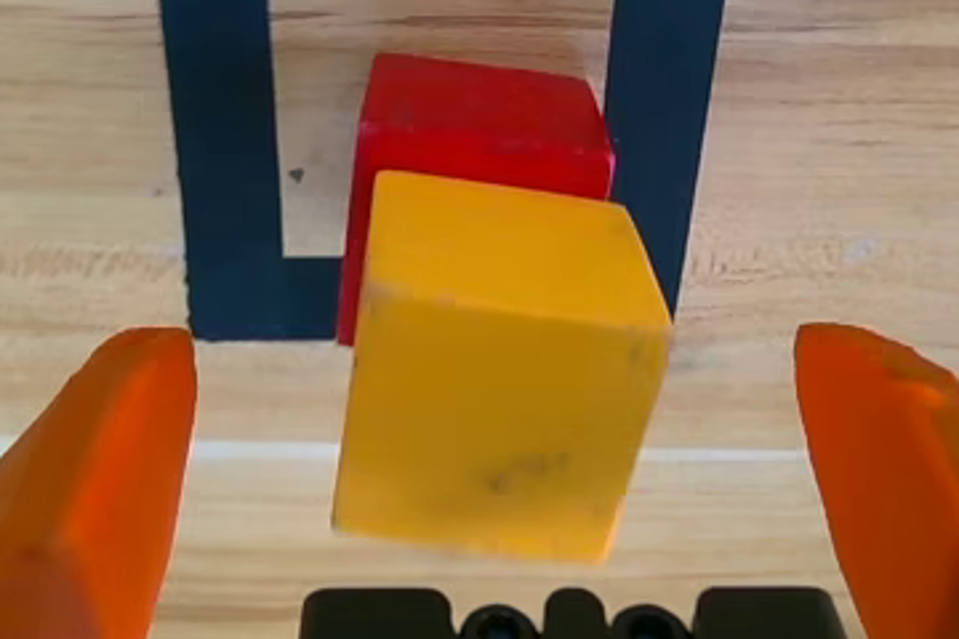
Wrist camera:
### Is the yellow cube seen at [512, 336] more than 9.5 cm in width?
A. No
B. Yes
A

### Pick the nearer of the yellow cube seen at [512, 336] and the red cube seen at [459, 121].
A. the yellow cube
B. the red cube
A

